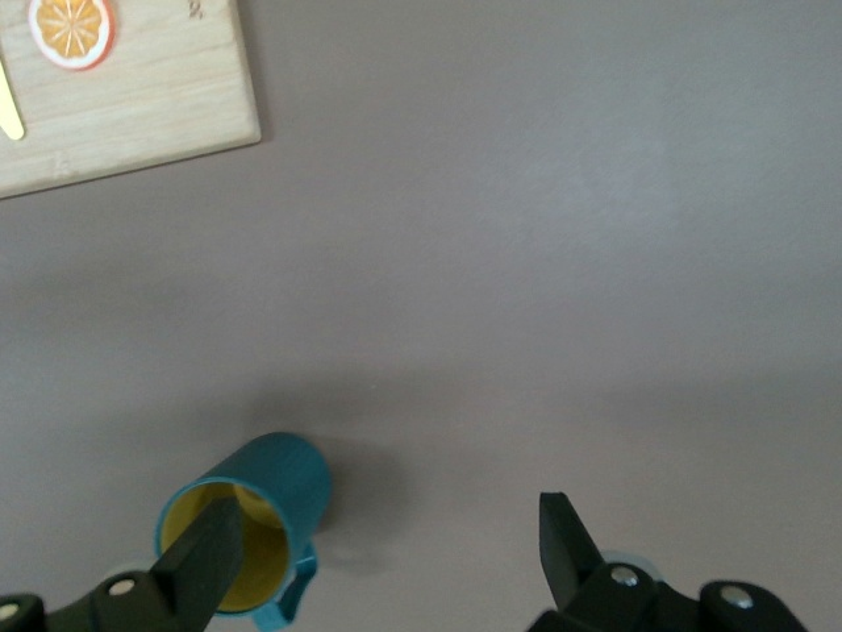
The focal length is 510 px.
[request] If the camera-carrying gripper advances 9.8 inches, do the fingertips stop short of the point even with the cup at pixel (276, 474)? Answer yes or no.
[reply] No
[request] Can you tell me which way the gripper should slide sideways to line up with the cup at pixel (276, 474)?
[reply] Left
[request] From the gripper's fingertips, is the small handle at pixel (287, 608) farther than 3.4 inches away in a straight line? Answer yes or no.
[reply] Yes
